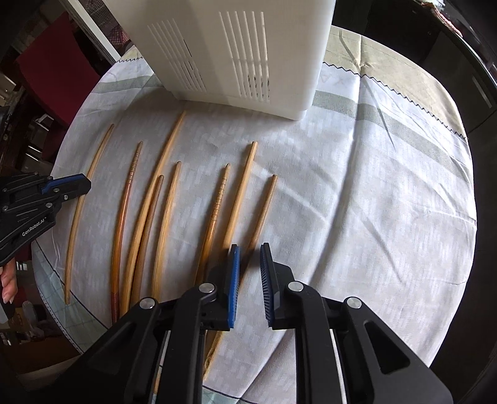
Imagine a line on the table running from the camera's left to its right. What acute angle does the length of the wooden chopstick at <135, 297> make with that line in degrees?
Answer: 74
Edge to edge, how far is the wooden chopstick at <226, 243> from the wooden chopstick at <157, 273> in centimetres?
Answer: 4.4
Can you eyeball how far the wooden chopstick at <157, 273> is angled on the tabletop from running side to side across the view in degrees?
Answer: 79
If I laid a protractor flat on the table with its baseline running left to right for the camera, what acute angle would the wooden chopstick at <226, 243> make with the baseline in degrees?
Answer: 75
